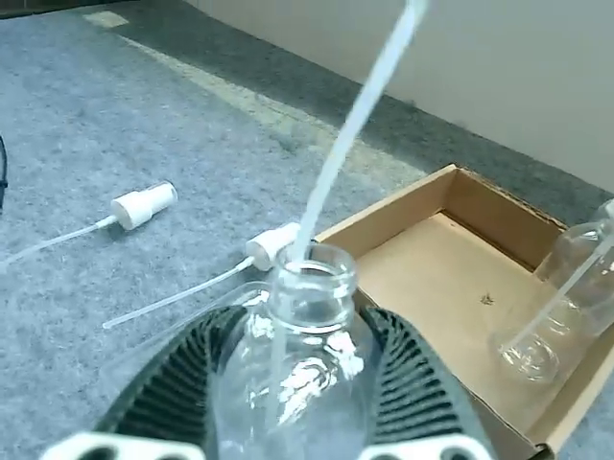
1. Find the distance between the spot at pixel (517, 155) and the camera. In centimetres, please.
About 44 cm from the camera.
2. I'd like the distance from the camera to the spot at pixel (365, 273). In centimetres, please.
Depth: 29 cm.
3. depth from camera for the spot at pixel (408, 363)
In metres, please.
Roughly 0.10 m.
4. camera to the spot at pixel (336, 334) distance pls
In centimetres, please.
Roughly 12 cm.
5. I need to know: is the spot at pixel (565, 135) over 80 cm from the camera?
Nope
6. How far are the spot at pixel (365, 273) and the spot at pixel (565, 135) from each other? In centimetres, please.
Straight line: 27 cm.
